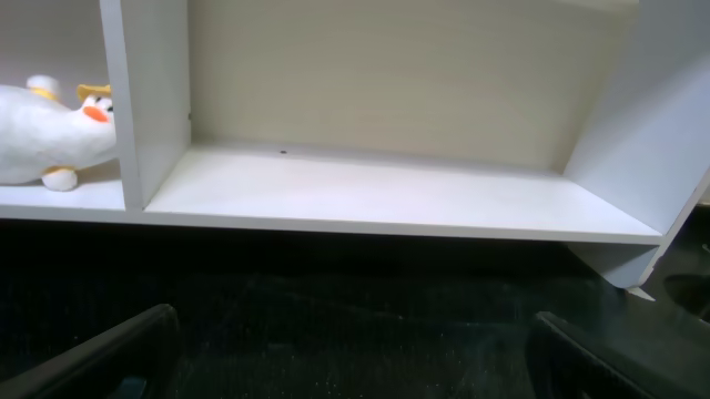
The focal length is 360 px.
Prompt: How much does the wrist need to advance for the fingertips to be even with the white divider at <150, 101>?
Response: 0.224 m.

Prompt: Along the approach vector, what's the offset from the TCP to the goose at <50, 133>?
Response: 0.206 m.

Prompt: Along the gripper frame's vertical axis, how far is the white divider at <150, 101> from where the gripper points?
Response: Up: 0.007 m.

Prompt: lateral offset of the white divider at <150, 101> from the gripper fingers?
Response: Left: 0.171 m.

